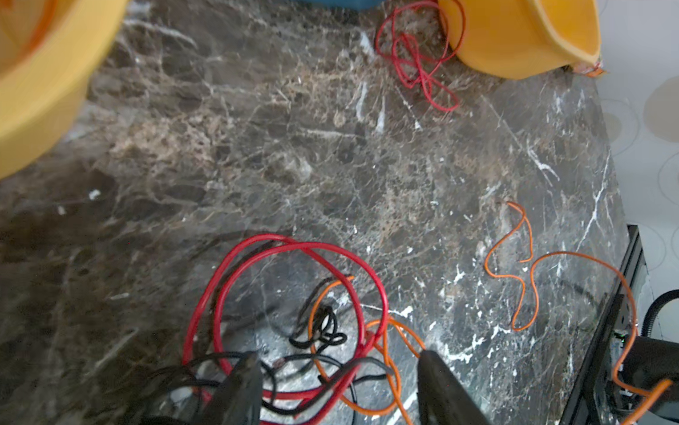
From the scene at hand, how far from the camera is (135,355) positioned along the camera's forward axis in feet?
0.337

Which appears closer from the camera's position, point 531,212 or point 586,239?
point 531,212

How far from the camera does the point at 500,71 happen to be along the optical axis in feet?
0.813

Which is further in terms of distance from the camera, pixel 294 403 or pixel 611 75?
pixel 611 75

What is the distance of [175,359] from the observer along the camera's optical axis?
0.359 feet

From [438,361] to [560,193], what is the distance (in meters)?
0.353

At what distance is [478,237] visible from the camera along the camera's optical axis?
9.20 inches

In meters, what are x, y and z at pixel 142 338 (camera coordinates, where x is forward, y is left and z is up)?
(0.104, 0.067, -0.040)

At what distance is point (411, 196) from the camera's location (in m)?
0.191

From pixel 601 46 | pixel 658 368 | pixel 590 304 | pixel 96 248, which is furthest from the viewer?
pixel 601 46

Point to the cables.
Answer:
[322,327]

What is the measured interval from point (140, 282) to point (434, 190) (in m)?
0.172

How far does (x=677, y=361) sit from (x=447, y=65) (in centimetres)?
20.1

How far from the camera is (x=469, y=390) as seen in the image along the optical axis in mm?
212

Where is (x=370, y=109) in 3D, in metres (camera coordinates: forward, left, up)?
(0.175, -0.019, 0.057)

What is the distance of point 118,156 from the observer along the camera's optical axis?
102 millimetres

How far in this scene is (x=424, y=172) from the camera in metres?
0.201

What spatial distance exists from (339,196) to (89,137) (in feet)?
0.338
